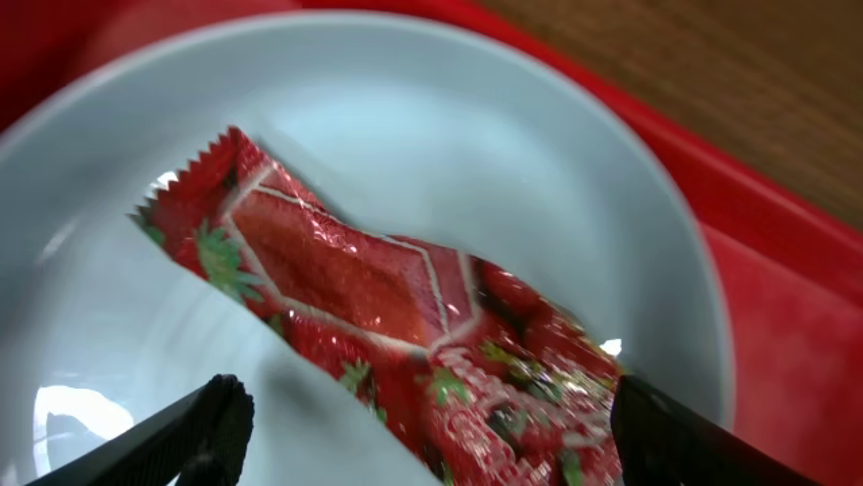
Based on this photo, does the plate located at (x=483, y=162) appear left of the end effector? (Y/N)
N.
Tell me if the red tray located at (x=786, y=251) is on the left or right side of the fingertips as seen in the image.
Right.
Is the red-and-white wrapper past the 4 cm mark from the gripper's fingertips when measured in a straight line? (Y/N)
N.
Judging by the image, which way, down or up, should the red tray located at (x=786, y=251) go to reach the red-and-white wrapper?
Down.
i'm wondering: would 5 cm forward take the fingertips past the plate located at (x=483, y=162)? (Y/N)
Y.
